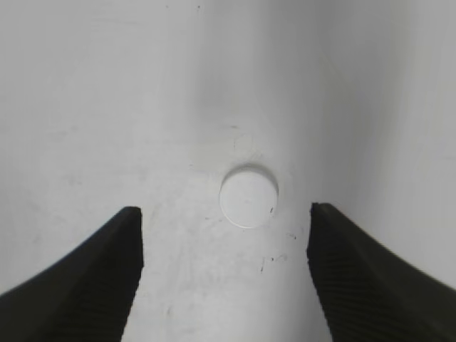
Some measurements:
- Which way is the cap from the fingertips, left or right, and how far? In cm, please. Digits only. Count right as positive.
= 1.6
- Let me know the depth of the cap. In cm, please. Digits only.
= 22.4
